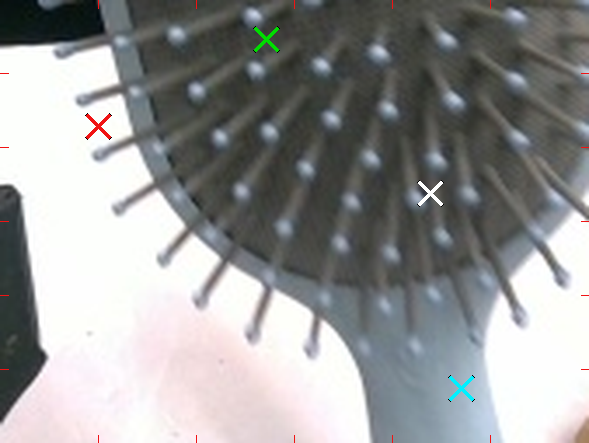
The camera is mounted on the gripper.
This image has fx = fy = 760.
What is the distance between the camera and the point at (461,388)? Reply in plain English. About 12.2 cm.
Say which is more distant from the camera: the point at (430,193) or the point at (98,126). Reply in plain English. I think the point at (98,126).
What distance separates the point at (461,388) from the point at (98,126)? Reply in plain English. Best guess: 29.1 cm.
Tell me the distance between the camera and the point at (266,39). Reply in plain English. It's about 9.9 cm away.
